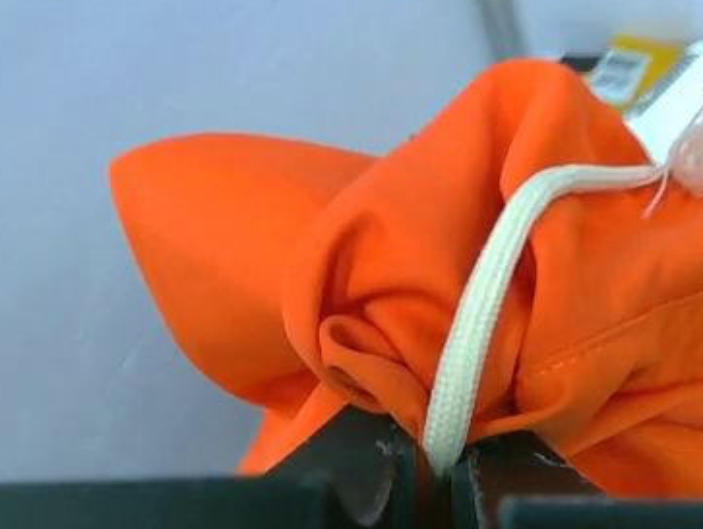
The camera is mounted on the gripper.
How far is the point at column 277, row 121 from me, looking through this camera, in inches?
20.1 inches
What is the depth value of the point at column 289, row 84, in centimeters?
51.5 centimeters
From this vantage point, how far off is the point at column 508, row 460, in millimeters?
85 millimeters
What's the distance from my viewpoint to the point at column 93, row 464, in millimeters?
425 millimeters
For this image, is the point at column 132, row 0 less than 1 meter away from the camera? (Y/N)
Y
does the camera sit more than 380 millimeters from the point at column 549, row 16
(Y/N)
Y
